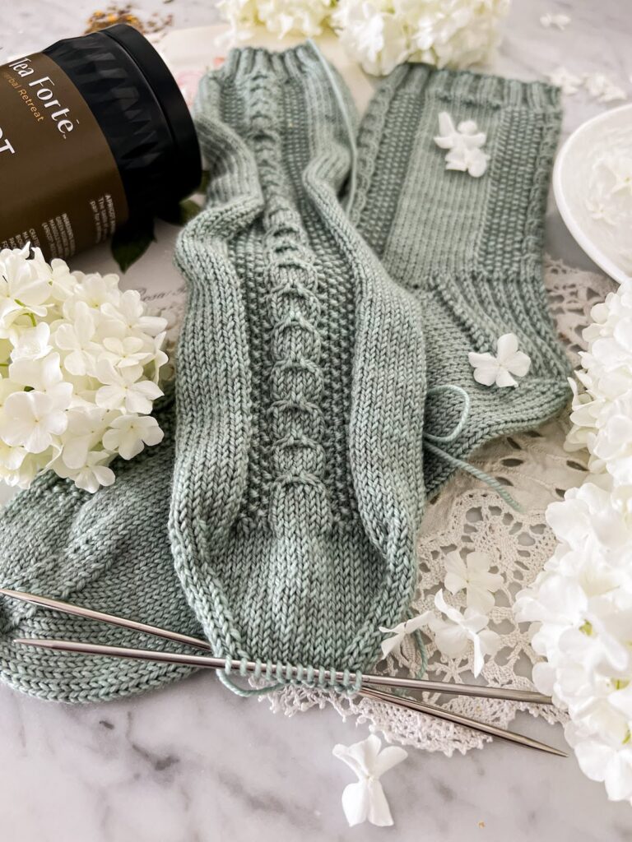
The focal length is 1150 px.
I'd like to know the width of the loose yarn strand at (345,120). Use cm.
0.2 centimetres
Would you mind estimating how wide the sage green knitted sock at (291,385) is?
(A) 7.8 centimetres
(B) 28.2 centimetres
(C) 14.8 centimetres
A
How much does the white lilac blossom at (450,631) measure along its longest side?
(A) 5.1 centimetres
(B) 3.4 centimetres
B
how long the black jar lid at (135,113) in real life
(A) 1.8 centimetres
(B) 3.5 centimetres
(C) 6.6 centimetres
C
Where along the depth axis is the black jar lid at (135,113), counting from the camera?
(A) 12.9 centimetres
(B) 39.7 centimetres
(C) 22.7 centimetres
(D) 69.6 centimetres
B
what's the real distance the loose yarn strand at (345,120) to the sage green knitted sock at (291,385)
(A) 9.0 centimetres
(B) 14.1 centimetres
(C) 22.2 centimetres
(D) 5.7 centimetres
B
